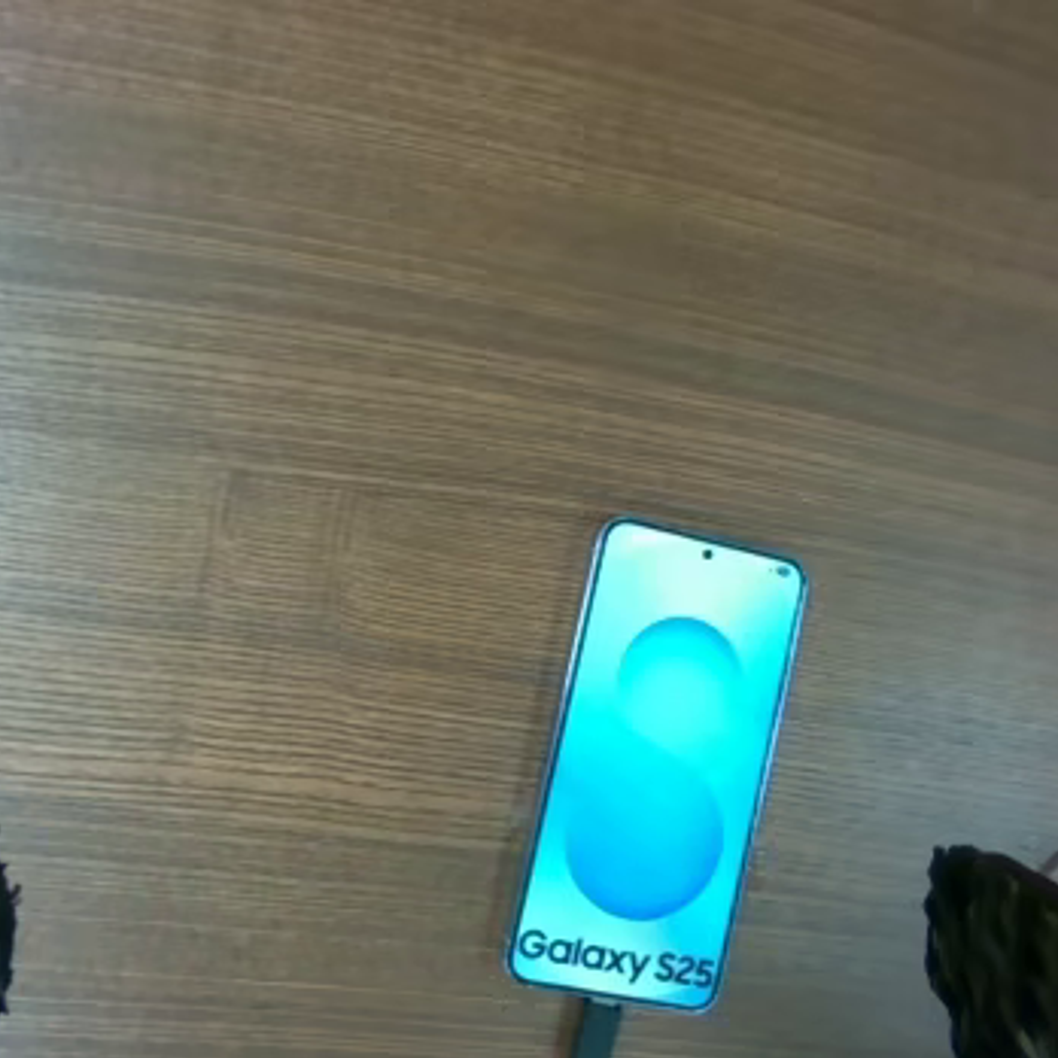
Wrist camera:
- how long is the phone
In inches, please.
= 5.8
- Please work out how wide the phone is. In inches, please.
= 2.7
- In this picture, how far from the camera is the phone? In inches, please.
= 12.2
